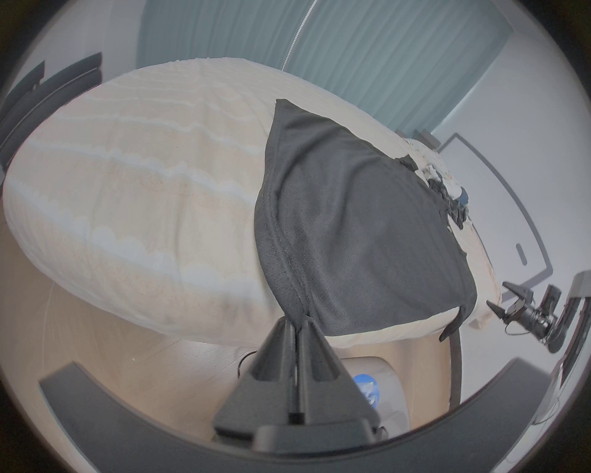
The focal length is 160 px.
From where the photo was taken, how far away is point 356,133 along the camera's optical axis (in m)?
0.42

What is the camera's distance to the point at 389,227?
0.639 feet

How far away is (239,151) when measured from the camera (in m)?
0.16

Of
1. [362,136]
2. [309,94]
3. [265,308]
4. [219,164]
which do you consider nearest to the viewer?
[265,308]

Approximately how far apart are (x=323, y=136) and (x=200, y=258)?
10.93 inches

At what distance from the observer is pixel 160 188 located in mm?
102

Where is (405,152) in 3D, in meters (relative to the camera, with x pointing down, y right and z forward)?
(-0.472, 0.620, 0.721)

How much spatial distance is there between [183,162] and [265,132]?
128 mm

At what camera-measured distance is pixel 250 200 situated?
0.442 ft

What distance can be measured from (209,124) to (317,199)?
0.559 ft

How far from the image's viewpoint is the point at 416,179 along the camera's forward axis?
1.342ft

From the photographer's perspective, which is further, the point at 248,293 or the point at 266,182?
the point at 266,182

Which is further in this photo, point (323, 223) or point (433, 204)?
point (433, 204)

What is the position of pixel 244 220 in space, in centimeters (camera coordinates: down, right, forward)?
(-1.2, -4.0, 12.2)

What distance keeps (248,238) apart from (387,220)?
18.5cm

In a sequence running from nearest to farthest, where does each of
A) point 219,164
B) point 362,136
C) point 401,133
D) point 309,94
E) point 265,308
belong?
1. point 265,308
2. point 219,164
3. point 362,136
4. point 309,94
5. point 401,133

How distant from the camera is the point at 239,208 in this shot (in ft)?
0.41

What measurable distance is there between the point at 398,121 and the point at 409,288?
6.668 ft

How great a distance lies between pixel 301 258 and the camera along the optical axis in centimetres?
12.3

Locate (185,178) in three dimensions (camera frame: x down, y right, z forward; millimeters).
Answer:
(-50, -93, 115)

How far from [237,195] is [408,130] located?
87.21 inches

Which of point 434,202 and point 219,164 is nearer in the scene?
point 219,164

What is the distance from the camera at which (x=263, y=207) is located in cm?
13.0
